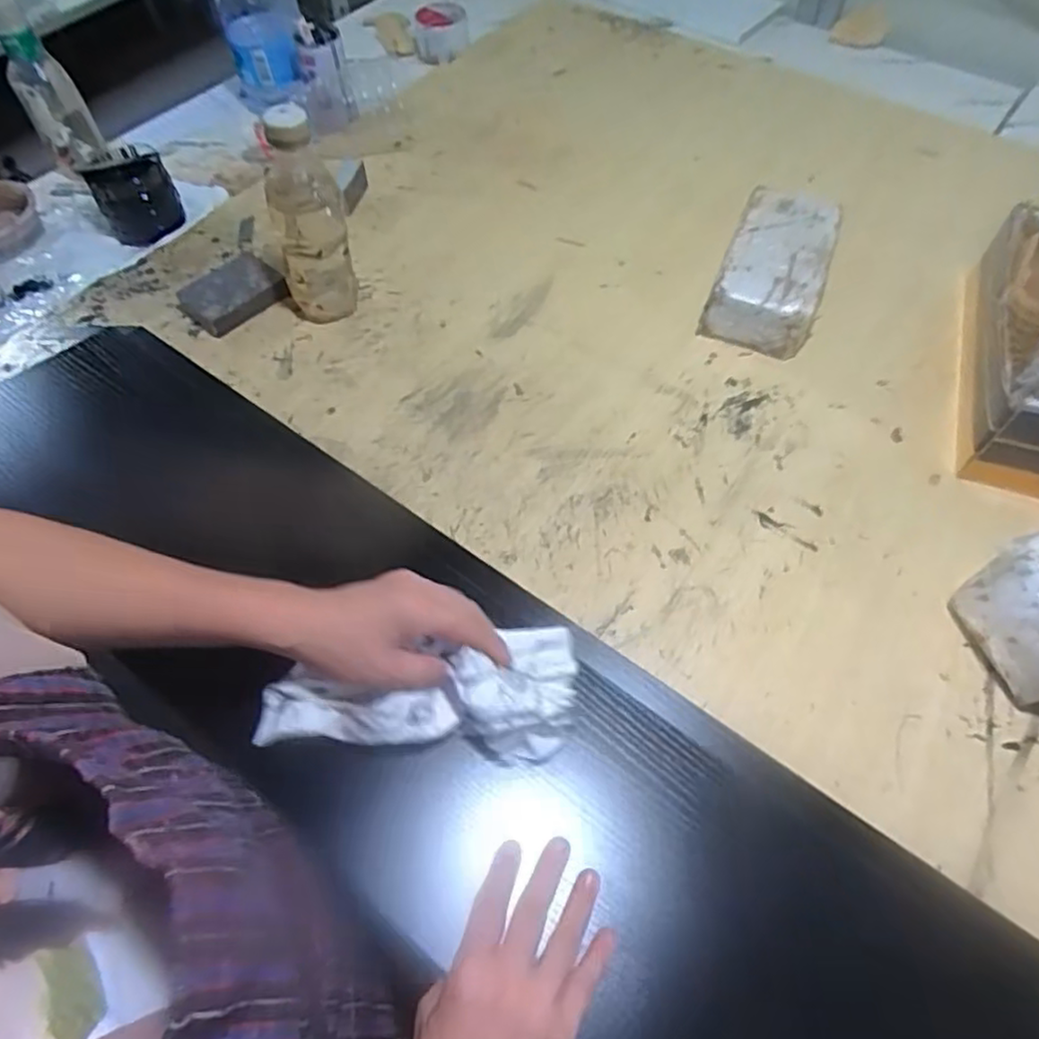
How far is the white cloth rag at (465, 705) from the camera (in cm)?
47.6
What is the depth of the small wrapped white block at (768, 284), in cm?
76.6
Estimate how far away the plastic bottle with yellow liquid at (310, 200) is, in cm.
70.2
